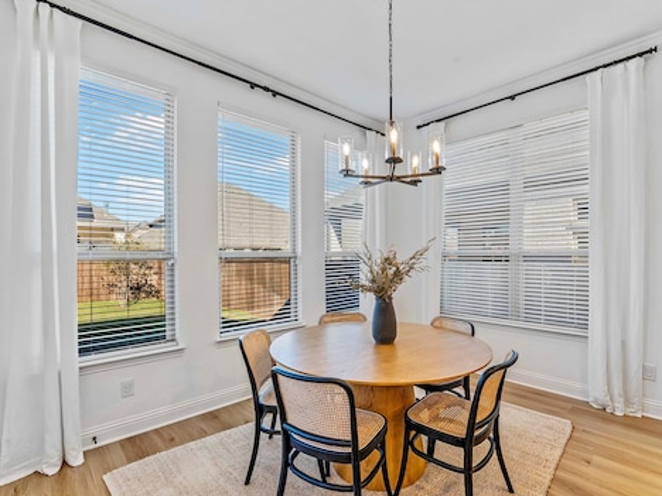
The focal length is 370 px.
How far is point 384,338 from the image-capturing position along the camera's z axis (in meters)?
2.21

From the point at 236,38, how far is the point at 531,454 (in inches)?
143

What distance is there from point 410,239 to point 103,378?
3.32 meters

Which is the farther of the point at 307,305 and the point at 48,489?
the point at 307,305

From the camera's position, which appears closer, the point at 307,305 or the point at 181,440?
the point at 181,440

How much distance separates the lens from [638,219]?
278 centimetres

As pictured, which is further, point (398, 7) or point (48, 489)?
point (398, 7)

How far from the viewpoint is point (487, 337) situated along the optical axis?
3.81 meters

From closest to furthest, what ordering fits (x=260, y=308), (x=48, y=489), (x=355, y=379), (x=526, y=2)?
1. (x=355, y=379)
2. (x=48, y=489)
3. (x=526, y=2)
4. (x=260, y=308)

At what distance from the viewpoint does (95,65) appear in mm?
2692

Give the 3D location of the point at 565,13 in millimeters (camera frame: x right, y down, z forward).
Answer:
(1619, -1605, 2589)

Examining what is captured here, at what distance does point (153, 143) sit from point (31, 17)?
2.97 feet

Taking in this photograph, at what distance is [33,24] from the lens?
239cm

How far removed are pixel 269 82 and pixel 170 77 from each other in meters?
0.91

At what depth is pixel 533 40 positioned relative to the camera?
2916 mm

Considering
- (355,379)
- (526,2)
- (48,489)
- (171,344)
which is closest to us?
(355,379)

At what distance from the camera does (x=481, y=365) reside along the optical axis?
1.79m

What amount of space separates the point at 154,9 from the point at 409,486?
3.43m

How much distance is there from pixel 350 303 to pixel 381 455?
267 centimetres

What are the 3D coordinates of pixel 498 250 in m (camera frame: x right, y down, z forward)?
(1.73, 0.04, 3.75)

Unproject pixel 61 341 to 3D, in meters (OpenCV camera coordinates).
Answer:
(-1.64, 0.58, 2.34)

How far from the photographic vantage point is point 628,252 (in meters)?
2.84

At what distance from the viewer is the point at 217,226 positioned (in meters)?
3.20
